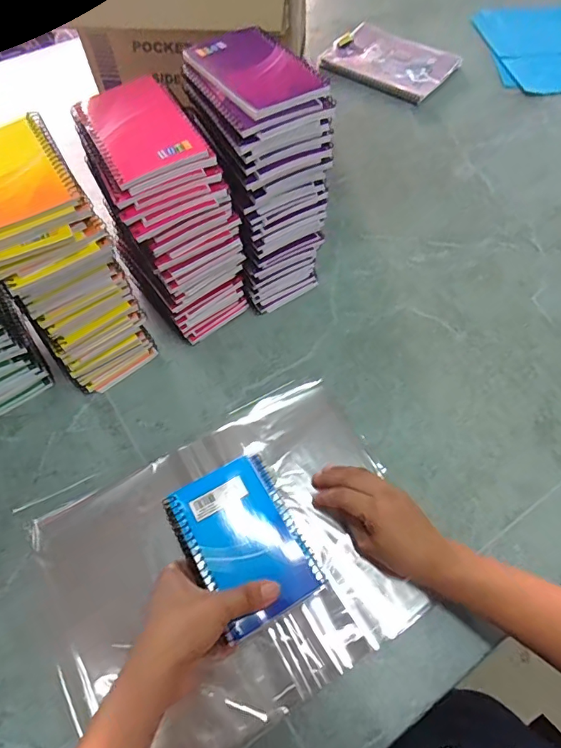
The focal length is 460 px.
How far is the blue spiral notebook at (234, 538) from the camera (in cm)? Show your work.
Opposite edges: (206, 474), (278, 615)
Real size ≈ 13.7 cm
Size in pixels = √((278 - 206)² + (615 - 474)²) = 158 px
Depth = focal length × real size / size in pixels = 460 × 13.7 / 158 = 39.9 cm
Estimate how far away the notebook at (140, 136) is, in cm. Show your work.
Opposite edges: (112, 88), (165, 173)
Real size ≈ 9.2 cm
Size in pixels = √((165 - 112)² + (173 - 88)²) = 100 px
Depth = focal length × real size / size in pixels = 460 × 9.2 / 100 = 42.3 cm
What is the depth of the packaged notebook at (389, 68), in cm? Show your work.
Opposite edges: (333, 42), (443, 82)
Real size ≈ 21.7 cm
Size in pixels = √((443 - 333)² + (82 - 42)²) = 117 px
Depth = focal length × real size / size in pixels = 460 × 21.7 / 117 = 85.3 cm
